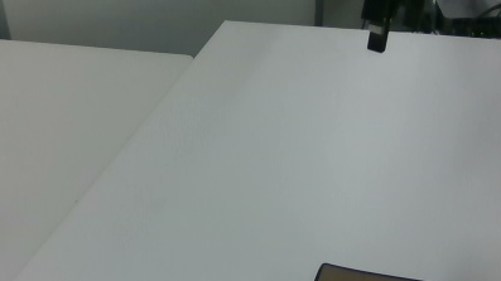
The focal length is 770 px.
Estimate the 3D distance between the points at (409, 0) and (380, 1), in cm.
12.1
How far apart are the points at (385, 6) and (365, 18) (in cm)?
2.7
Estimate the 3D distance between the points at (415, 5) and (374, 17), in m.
0.115
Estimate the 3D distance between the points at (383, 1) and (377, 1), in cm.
0.6
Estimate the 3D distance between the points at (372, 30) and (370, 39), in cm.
1.2
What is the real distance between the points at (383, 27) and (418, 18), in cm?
9.5
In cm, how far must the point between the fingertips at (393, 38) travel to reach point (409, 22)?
4.3
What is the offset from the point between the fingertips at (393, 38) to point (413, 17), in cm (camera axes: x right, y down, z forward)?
3.0, -3.1, 1.4
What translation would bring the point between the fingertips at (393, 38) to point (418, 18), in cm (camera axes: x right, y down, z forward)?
3.5, -2.8, 1.0
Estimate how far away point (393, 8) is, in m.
0.904
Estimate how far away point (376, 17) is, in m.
0.894
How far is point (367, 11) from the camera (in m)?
0.902
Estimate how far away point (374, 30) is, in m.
0.925
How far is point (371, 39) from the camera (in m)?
0.930
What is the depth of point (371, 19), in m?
0.897
